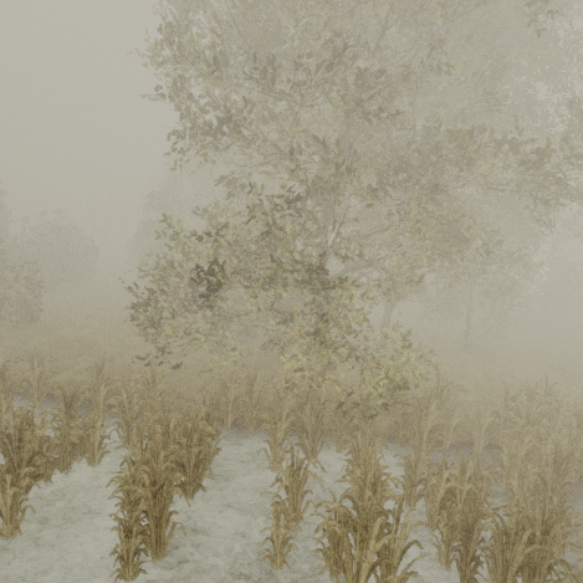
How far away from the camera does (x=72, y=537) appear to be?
268 inches

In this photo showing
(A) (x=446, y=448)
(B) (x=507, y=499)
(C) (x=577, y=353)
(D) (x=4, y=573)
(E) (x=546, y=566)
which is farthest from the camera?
(C) (x=577, y=353)

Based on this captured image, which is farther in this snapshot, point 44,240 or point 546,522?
point 44,240

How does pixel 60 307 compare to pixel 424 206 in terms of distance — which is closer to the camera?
pixel 424 206

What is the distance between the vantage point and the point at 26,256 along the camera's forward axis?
26886 millimetres

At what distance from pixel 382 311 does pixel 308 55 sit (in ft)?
75.8

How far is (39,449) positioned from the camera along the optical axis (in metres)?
7.81

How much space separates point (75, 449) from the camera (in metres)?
8.71

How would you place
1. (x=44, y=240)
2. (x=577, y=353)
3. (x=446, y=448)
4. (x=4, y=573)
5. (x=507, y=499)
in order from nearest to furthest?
(x=4, y=573), (x=507, y=499), (x=446, y=448), (x=577, y=353), (x=44, y=240)

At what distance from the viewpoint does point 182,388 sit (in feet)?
39.9

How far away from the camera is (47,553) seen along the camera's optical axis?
21.1 ft

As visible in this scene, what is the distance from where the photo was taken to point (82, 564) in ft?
20.5

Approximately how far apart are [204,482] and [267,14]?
37.9 ft

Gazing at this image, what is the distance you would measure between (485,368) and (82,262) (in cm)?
2854

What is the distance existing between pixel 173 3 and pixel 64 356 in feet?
38.5

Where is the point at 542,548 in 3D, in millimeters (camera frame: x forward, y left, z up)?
(5625, -3445, -3550)

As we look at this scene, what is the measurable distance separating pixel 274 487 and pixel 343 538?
11.1 feet

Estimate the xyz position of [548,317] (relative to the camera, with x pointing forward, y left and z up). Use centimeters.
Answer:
(2949, -1851, -190)

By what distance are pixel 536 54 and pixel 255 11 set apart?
9214 millimetres

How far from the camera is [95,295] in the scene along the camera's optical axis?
90.0 feet

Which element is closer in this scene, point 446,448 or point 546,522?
point 546,522

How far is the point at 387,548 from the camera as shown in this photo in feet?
18.9
